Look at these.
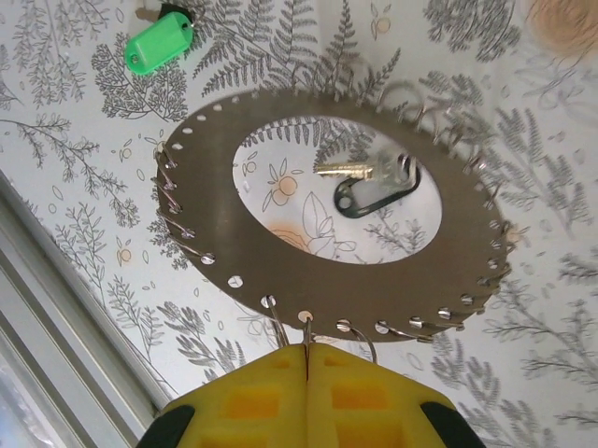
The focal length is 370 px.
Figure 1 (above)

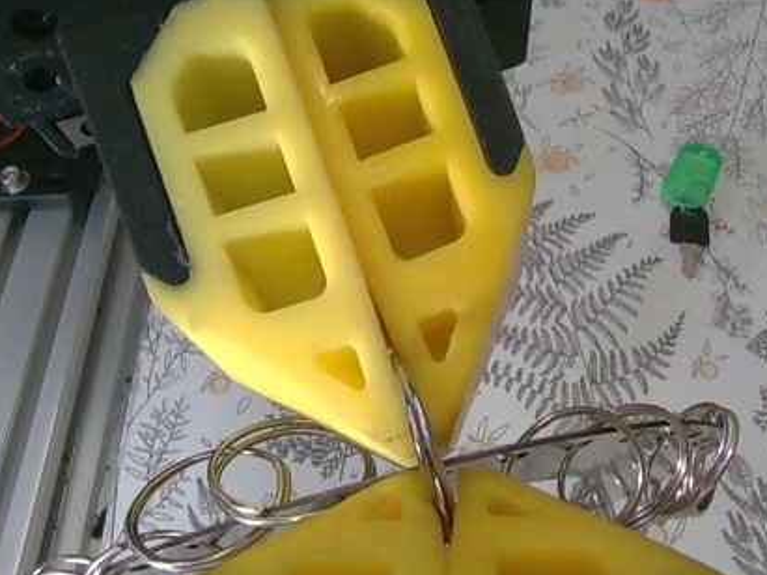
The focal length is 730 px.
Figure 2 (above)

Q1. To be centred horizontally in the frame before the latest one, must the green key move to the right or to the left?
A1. right

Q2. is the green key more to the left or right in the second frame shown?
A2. right

